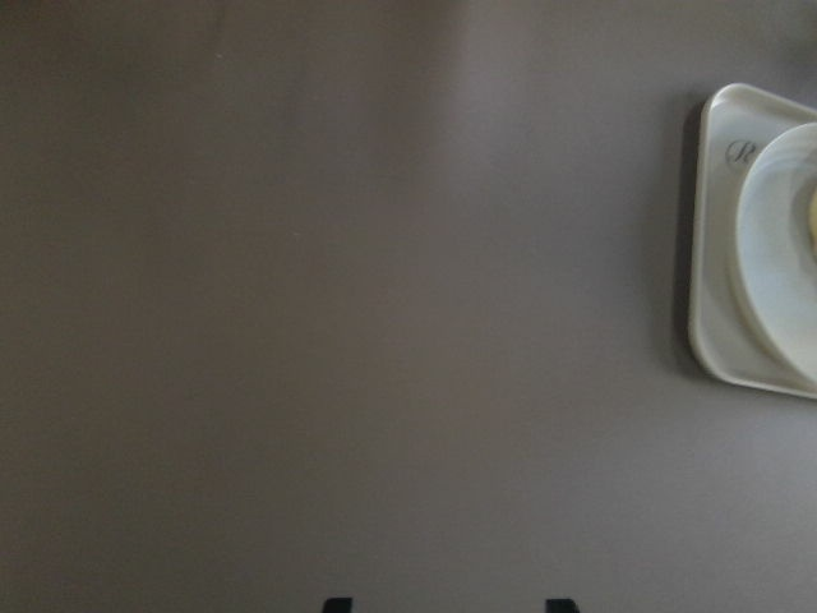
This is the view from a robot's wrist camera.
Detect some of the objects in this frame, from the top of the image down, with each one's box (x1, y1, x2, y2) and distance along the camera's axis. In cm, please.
- white tray: [689, 84, 817, 398]; 43.5 cm
- white plate: [731, 124, 817, 384]; 42.6 cm

